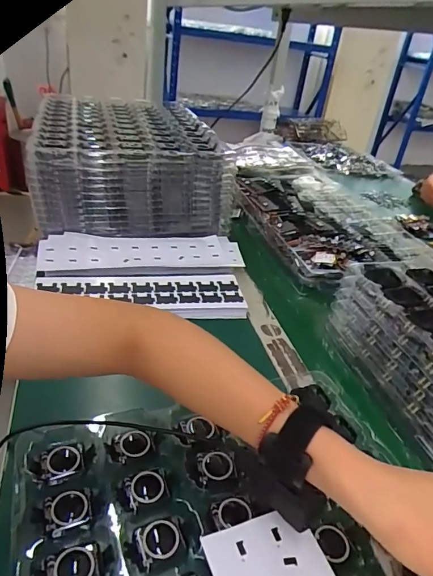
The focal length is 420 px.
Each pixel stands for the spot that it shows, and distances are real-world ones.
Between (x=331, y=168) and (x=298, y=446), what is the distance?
4.129 feet

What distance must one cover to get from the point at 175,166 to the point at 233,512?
0.541 m

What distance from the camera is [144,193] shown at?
28.10 inches

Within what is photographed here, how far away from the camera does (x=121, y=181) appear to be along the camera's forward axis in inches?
27.19

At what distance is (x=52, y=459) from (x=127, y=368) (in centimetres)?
12.6

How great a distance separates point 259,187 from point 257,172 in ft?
0.879

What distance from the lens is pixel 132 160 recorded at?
689mm

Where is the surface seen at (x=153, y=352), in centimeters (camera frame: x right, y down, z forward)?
(-4.9, 5.0, 33.2)

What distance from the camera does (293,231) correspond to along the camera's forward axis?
823 millimetres

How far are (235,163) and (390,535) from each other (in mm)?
1166

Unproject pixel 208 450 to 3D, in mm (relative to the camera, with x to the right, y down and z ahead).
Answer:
(-7, 158, 412)

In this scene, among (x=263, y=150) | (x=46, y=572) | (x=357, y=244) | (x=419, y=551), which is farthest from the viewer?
(x=263, y=150)

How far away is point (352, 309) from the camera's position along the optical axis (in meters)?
0.560

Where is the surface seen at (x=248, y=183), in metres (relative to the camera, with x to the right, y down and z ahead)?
(0.076, -0.247, 1.004)

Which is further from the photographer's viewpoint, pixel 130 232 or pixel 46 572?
pixel 130 232

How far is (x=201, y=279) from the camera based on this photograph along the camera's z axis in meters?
0.668

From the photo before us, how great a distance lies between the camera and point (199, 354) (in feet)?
1.063

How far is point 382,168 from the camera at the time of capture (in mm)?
1407

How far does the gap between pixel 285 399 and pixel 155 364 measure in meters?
0.105

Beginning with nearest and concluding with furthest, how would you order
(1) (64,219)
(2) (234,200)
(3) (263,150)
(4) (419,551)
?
(4) (419,551) < (1) (64,219) < (2) (234,200) < (3) (263,150)

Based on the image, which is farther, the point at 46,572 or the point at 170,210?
the point at 170,210

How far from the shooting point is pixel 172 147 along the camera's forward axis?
2.512 ft

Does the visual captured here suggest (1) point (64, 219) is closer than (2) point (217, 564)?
No
